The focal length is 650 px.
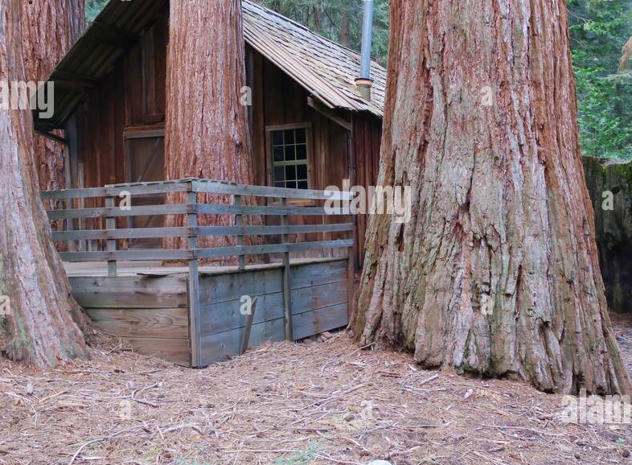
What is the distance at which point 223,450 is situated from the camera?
3095 mm

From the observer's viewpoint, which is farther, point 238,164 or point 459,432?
point 238,164

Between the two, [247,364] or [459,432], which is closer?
[459,432]

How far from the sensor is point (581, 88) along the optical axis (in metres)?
19.7

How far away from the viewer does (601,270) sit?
22.8 ft

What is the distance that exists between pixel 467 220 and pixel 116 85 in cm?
1068

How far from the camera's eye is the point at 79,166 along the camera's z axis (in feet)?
44.7

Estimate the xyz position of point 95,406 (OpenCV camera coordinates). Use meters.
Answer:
(-1.27, 1.01, 3.85)

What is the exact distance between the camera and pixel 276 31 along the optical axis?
11.8 metres

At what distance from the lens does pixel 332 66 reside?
12.2m

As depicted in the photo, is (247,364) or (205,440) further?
(247,364)

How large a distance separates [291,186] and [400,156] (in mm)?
7826

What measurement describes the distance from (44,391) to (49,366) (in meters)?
0.60

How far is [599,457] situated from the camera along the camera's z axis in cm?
301

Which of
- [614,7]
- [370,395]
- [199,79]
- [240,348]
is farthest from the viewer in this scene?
[614,7]

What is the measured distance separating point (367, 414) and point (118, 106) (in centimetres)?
1108

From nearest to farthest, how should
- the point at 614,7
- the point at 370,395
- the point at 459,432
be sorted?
the point at 459,432 < the point at 370,395 < the point at 614,7

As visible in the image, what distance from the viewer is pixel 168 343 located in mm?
5650

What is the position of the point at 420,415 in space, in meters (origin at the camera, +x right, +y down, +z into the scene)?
(0.56, 0.98, 3.40)

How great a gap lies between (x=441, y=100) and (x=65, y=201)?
8.99 metres

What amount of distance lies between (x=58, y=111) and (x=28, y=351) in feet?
31.3

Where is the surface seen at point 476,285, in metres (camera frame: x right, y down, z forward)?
(1.01, 0.33, 4.00)

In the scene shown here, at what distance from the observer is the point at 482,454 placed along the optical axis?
2954 mm
